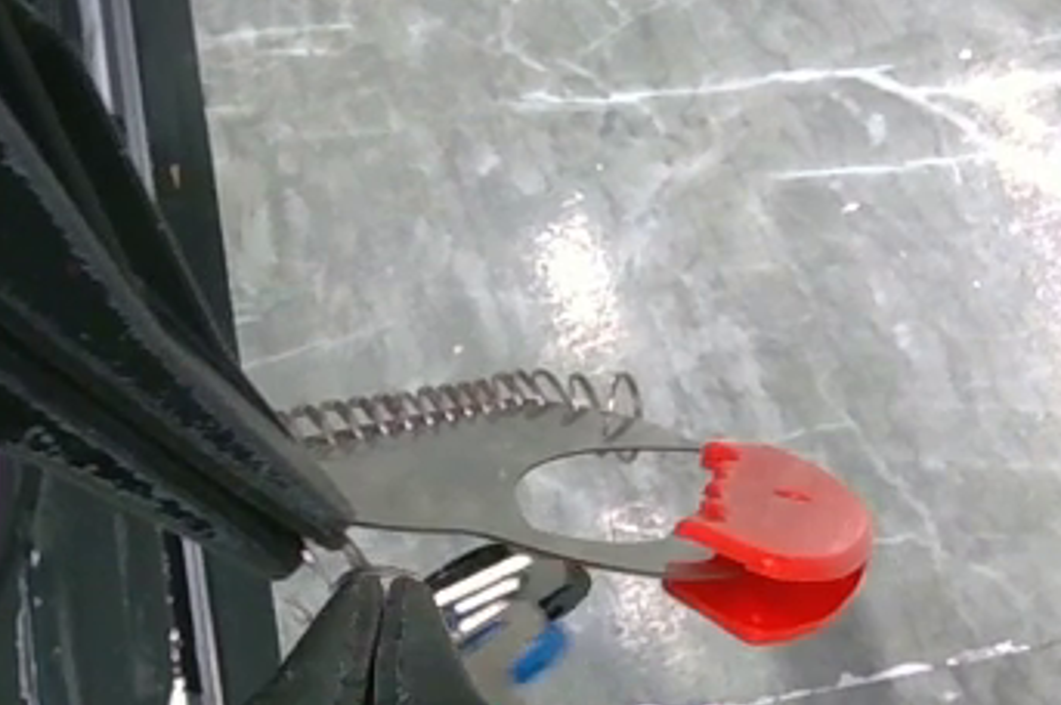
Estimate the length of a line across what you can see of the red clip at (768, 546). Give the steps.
True span ~ 2.8 cm
Opposite edges: (689, 519), (861, 579)
Span in pixels = sqrt((861 - 689)**2 + (579 - 519)**2) = 182 px
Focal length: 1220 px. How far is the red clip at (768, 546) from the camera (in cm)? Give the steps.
Depth = focal length * true span / span in pixels = 1220 * 2.8 / 182 = 18.8 cm
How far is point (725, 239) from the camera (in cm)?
35.0
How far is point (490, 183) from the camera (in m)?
0.39
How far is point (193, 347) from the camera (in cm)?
15.6
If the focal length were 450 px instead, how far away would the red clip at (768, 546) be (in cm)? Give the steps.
Depth = focal length * true span / span in pixels = 450 * 2.8 / 182 = 6.9 cm
